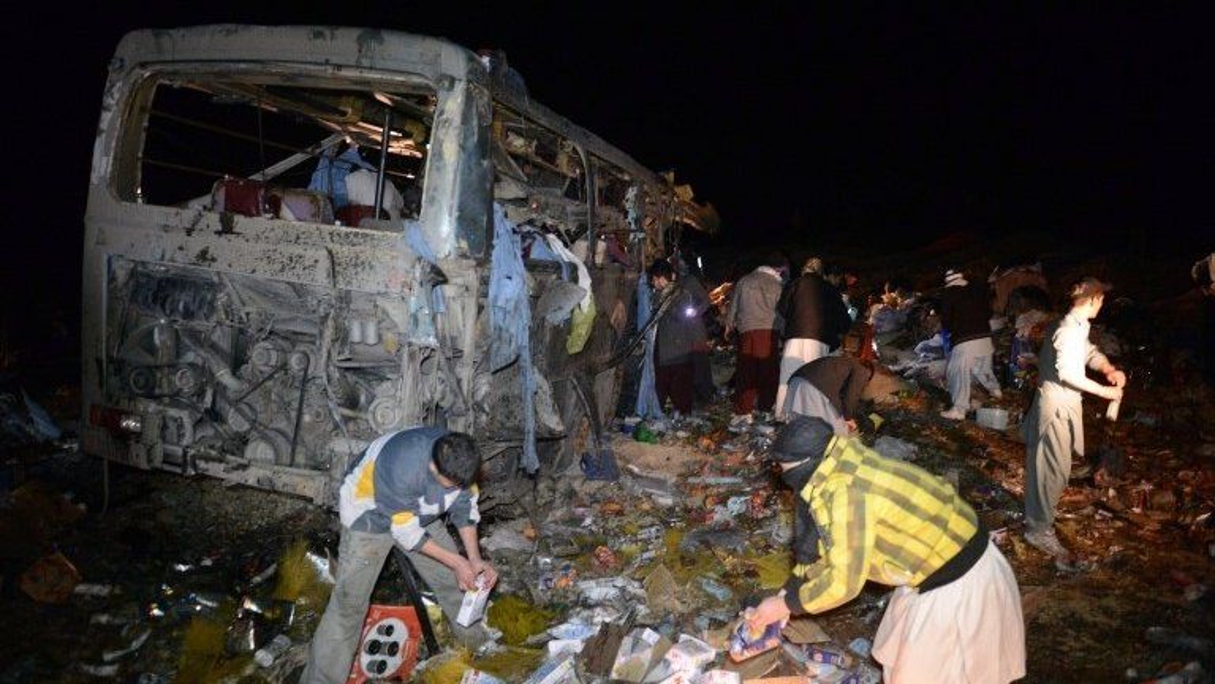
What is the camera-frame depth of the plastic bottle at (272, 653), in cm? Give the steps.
Opposite edges: (256, 663), (290, 638)
True size parallel to the image plane ≈ 20.6 cm
Apparent size = √((290 − 256)² + (663 − 638)²) = 42 px
Focal length ≈ 670 px
Depth = focal length × true size ÷ apparent size = 670 × 20.6 ÷ 42 = 328.6 cm
